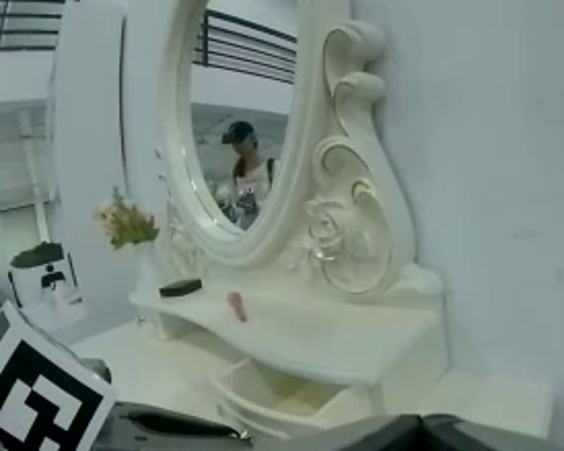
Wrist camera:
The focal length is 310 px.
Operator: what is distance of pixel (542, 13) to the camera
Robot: 19.3 cm.
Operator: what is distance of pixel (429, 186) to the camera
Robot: 31.0 cm.
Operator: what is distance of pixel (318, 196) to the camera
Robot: 40.6 cm.
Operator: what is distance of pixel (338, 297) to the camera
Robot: 39.9 cm.
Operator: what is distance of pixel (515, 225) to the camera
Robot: 23.8 cm.
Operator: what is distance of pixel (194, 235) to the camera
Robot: 69.2 cm.
